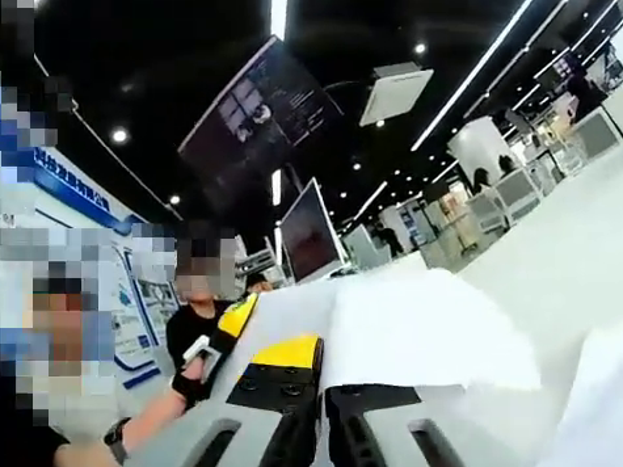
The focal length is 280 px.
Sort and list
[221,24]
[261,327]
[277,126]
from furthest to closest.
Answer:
1. [221,24]
2. [277,126]
3. [261,327]

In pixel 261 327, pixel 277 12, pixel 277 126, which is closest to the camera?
pixel 261 327

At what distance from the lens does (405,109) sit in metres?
3.50

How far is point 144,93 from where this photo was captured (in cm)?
198.0

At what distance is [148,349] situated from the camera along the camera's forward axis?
6.234 ft

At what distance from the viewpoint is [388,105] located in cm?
323.6

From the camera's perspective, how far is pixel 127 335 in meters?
1.69

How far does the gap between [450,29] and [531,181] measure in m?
2.14

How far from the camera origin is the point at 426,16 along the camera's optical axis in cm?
218.1

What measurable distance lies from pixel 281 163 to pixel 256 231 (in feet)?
14.36

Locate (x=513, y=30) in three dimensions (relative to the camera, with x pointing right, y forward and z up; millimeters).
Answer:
(3248, 2593, 3188)

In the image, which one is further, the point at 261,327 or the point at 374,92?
the point at 374,92

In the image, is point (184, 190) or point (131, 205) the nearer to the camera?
point (131, 205)

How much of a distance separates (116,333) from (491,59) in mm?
6130

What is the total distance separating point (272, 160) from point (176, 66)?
1.95 m

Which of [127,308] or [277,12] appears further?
[127,308]

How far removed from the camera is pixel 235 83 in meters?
0.79

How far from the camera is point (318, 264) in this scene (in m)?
0.77

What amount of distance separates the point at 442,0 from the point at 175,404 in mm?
3575

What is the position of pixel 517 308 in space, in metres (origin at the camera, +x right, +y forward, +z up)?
(0.226, 0.236, -0.090)

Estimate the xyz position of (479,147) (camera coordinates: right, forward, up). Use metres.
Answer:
(3.879, 5.294, 1.925)

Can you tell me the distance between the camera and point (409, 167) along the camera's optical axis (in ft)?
17.74

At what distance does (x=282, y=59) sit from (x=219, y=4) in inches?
63.08
